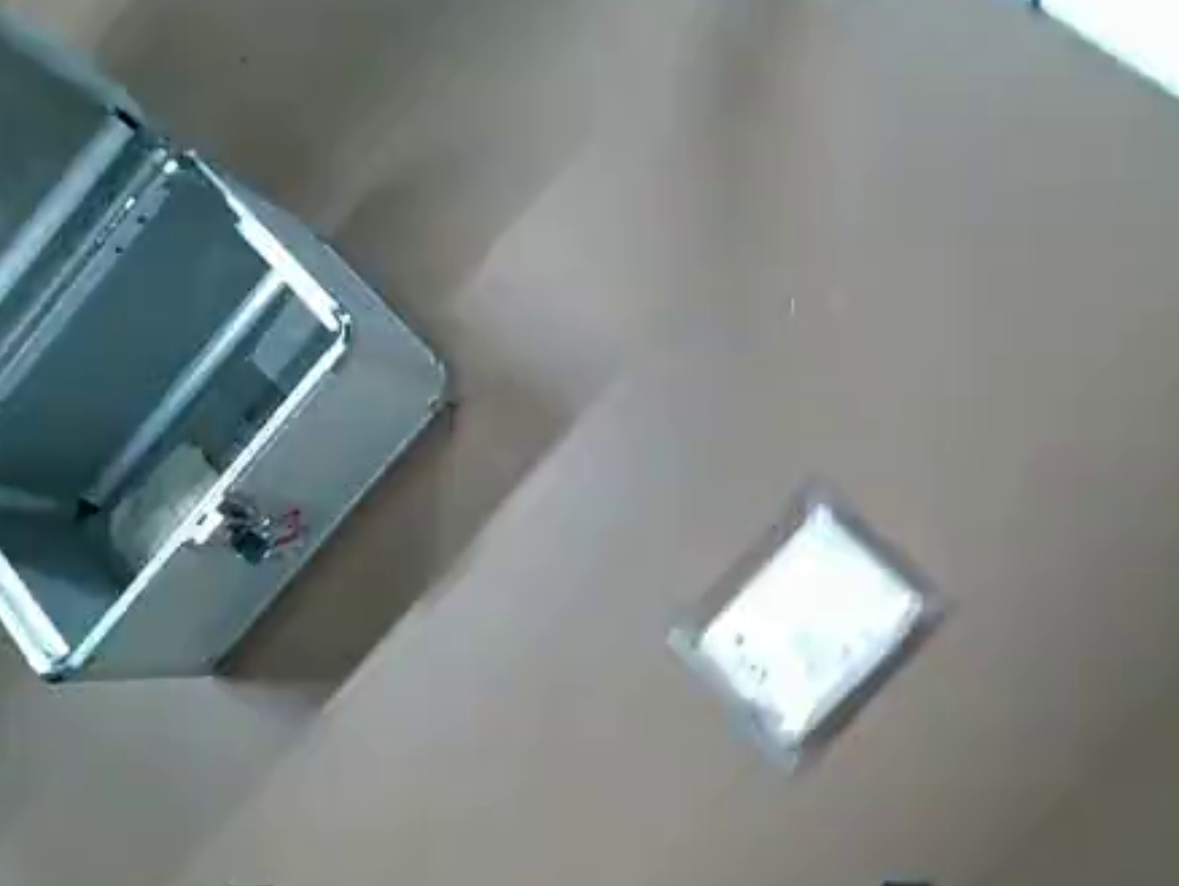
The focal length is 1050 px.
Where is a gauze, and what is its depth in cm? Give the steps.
Pixel: (806, 620)
Opposite edges: (733, 698), (887, 544)
Apparent size = √((887 − 733)² + (698 − 544)²) = 218 px
True size ≈ 11.3 cm
Distance = focal length × true size / apparent size = 1050 × 11.3 / 218 = 54.4 cm
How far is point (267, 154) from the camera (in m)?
0.676
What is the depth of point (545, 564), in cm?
58.9
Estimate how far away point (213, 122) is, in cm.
69.2
